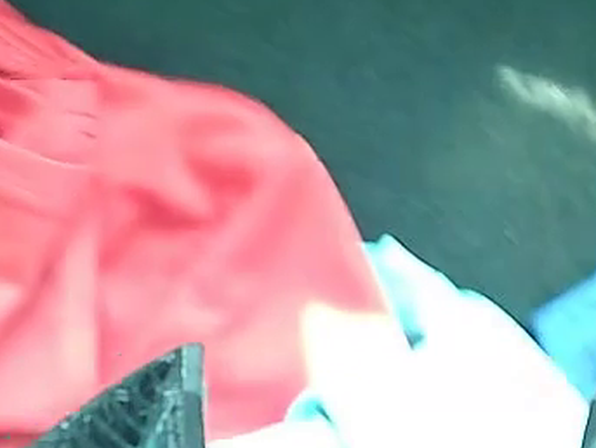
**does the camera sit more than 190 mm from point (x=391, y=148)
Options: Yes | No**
Yes

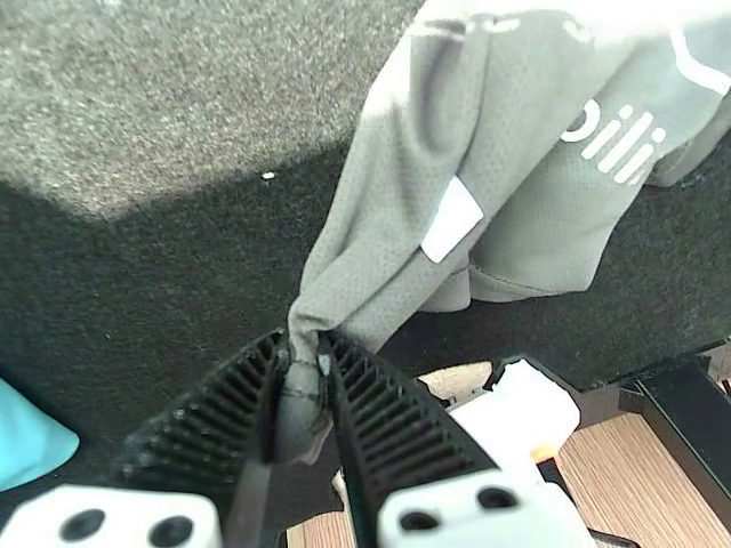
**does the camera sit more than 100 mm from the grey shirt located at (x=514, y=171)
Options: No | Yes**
Yes

